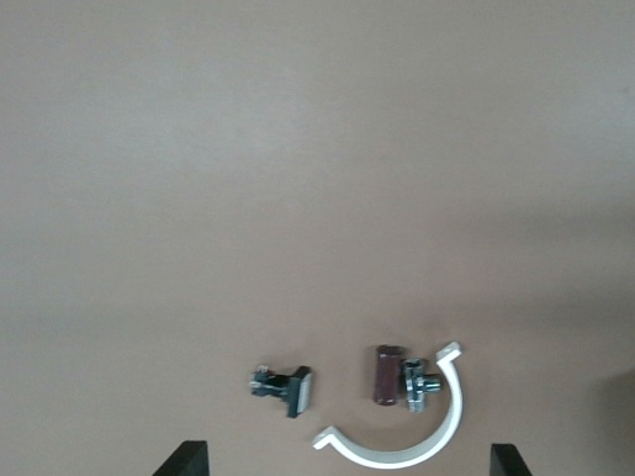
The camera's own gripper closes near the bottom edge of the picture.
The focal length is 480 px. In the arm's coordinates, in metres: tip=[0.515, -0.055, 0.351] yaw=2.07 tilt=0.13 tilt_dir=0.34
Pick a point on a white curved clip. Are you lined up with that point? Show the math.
White curved clip: pixel (408, 458)
Spot straight below the gripper: (375, 276)
Error right in the picture ≈ 0.034 m
Error up in the picture ≈ -0.211 m
Picture right, in the arm's axes = (cos(yaw), sin(yaw)) = (cos(2.07), sin(2.07)) = (-0.479, 0.878)
Picture up, in the arm's axes = (-sin(yaw), cos(yaw)) = (-0.878, -0.479)
Move = error right * picture right + error up * picture up = 0.034 * (-0.479, 0.878) + (-0.211) * (-0.878, -0.479) = (0.169, 0.131) m
Target = tip + move = (0.515, -0.055) + (0.169, 0.131) = (0.684, 0.076) m
Distance to move = sqrt(0.169^2 + 0.131^2) = 0.214 m
Lined up (within 0.02 m)? 0.214 >= 0.02, so no
